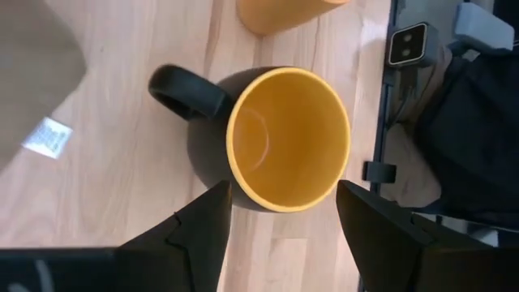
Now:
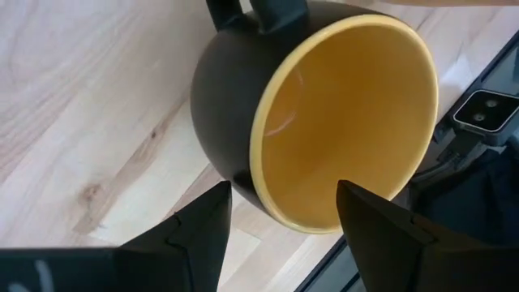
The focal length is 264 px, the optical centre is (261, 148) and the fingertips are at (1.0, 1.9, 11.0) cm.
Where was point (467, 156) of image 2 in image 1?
[417, 84]
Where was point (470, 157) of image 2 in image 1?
[420, 83]
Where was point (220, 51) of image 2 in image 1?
[195, 132]
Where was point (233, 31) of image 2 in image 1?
[197, 121]
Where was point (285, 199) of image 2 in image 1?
[290, 198]
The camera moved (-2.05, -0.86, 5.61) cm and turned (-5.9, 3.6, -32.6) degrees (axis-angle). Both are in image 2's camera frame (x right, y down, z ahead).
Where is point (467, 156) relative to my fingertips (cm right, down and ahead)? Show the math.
Match in image 1: (417, 84)
Lens distortion: small
Corrected for the turn = (417, 84) rotated by (5.9, -3.6, 32.6) degrees = (415, 147)
Parallax in x = 415 - 467 = -52 px
Pixels from centre = 415 - 261 = 154 px
Depth = (focal length · move right - pixels from centre · move ahead) / parallax = (264 · (-2.05) - 154 · 5.61) / (-52) = (-541.2 - 863.94) / (-52) = -1405.14 / (-52) = 27.0 cm
Right of the camera ≈ 21.4 cm
Down from the camera ≈ 0.9 cm
From the fingertips = (right, down, depth) - fingertips = (21.4, 0.9, 27.0) - (1.0, 1.9, 11.0) = (20.4, -1.0, 16.0) cm
Would the fingertips close on that exact spot? no
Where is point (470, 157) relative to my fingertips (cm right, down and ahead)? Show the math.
Match in image 1: (420, 83)
Lens distortion: small
Corrected for the turn = (420, 83) rotated by (5.9, -3.6, 32.6) degrees = (418, 148)
Parallax in x = 418 - 470 = -52 px
Pixels from centre = 418 - 261 = 157 px
Depth = (focal length · move right - pixels from centre · move ahead) / parallax = (264 · (-2.05) - 157 · 5.61) / (-52) = (-541.2 - 880.77) / (-52) = -1421.97 / (-52) = 27.3 cm
Right of the camera ≈ 22.0 cm
Down from the camera ≈ 1.0 cm
From the fingertips = (right, down, depth) - fingertips = (22.0, 1.0, 27.3) - (1.0, 1.9, 11.0) = (21.0, -0.9, 16.3) cm
Would the fingertips close on that exact spot? no
